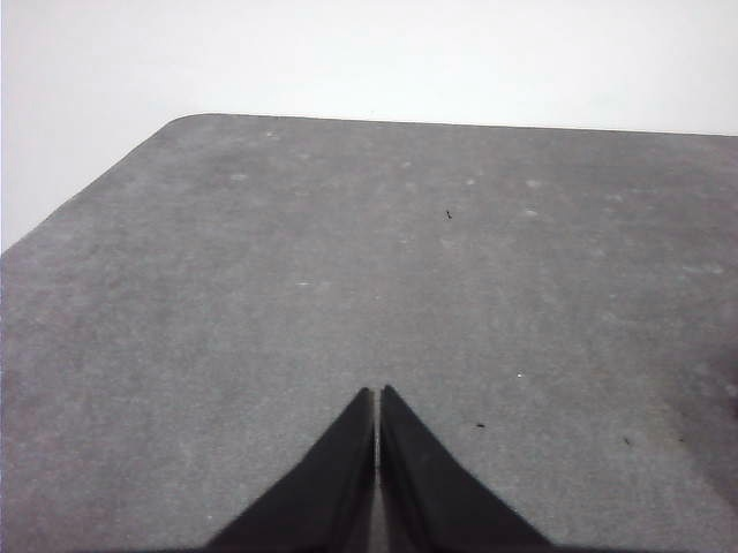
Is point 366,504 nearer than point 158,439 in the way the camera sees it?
Yes

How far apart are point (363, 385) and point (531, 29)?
1.794ft

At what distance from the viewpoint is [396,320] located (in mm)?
341

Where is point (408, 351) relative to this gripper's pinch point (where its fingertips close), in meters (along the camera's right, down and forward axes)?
(0.018, 0.016, 0.192)

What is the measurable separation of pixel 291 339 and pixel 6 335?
0.561 ft

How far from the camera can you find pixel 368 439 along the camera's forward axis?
99mm

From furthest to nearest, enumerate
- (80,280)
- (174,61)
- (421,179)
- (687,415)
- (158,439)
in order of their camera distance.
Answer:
(174,61) > (421,179) > (80,280) > (687,415) > (158,439)

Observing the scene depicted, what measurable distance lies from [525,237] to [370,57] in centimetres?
35.9

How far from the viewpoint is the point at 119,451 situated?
249 mm

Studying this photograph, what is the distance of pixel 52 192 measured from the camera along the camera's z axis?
30.32 inches

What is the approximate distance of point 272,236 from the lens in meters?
0.432

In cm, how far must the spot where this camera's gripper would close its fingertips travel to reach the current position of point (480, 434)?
15.7

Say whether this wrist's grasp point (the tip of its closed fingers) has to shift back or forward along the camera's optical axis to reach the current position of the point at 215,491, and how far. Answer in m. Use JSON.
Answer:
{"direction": "forward", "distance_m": 0.109}

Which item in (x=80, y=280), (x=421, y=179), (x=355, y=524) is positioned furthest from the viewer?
(x=421, y=179)

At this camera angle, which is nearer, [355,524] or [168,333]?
[355,524]

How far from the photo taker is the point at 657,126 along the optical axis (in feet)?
2.321

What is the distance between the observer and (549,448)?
258 millimetres

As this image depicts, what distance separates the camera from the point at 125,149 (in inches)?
28.98

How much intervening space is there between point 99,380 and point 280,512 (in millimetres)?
256

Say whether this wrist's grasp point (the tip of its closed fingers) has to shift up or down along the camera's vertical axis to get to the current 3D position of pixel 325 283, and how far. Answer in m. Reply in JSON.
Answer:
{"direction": "up", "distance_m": 0.025}

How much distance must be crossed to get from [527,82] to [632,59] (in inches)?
5.12

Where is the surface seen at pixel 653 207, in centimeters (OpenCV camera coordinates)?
(26.3, -6.6, 50.4)

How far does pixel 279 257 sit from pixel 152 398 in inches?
6.07

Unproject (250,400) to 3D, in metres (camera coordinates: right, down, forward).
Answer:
(-0.067, 0.066, 0.278)

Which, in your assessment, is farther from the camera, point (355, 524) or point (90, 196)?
point (90, 196)

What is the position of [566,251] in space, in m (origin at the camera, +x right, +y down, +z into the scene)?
(0.153, -0.021, 0.425)

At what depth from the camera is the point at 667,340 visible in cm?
33.3
